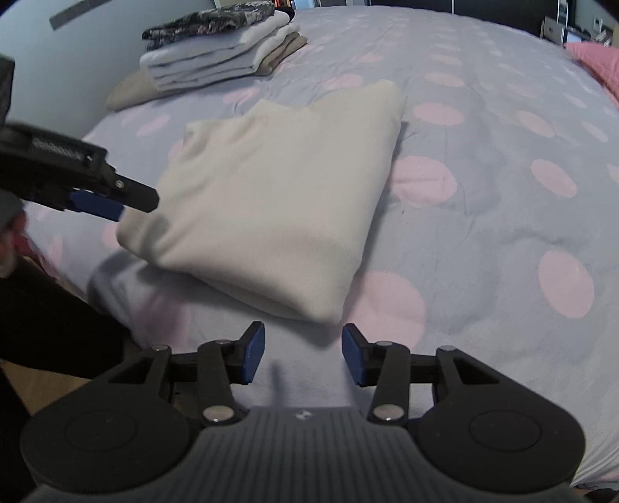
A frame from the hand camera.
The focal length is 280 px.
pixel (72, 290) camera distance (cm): 29.7
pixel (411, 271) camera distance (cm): 21.7
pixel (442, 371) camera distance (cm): 7.5
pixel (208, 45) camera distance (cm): 41.4
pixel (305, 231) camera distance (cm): 19.5
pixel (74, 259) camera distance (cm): 30.8
